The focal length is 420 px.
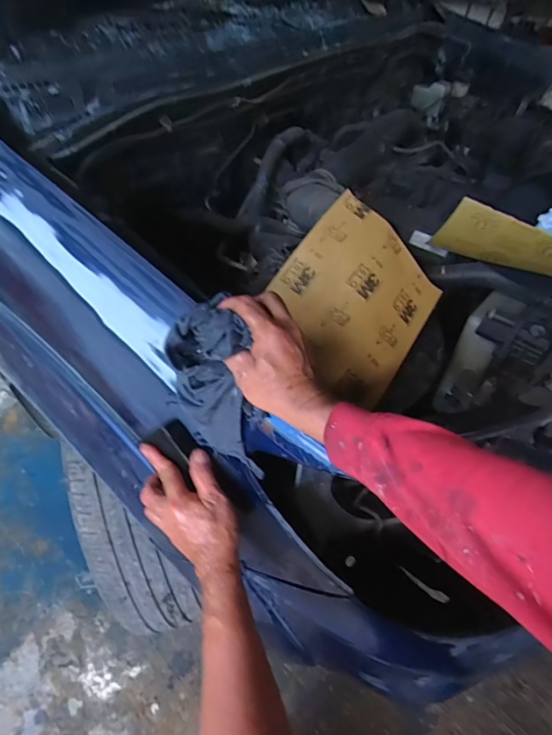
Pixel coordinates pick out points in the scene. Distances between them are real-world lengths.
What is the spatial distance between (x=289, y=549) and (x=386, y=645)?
0.192m

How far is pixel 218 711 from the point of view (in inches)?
14.22

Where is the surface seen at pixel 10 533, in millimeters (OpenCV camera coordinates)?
(-950, 596, 1496)

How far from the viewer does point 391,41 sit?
123.4cm

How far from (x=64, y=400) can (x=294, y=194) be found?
55.6cm

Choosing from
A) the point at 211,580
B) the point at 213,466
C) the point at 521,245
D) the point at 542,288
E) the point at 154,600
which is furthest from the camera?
the point at 154,600

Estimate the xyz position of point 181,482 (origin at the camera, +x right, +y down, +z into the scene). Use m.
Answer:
(-0.113, 0.136, 0.497)

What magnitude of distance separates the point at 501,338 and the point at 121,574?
0.834 m

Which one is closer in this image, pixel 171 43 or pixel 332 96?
pixel 171 43

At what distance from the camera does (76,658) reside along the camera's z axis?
4.094ft

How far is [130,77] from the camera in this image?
0.794 metres

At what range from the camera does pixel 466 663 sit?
21.19 inches

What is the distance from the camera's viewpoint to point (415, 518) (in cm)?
31.8

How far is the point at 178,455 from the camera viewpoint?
1.670 feet

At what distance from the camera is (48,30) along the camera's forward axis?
80.1 centimetres

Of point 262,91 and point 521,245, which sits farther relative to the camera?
point 262,91

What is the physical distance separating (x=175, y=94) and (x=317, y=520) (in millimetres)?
814

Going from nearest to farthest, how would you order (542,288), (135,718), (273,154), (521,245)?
(542,288)
(521,245)
(273,154)
(135,718)

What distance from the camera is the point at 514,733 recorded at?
1.180 metres

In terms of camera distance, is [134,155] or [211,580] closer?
[211,580]

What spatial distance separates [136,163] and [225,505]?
830 millimetres

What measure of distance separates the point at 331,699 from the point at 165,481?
110.0 centimetres

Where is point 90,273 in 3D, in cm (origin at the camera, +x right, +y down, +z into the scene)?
(-23.7, -12.0, 53.4)
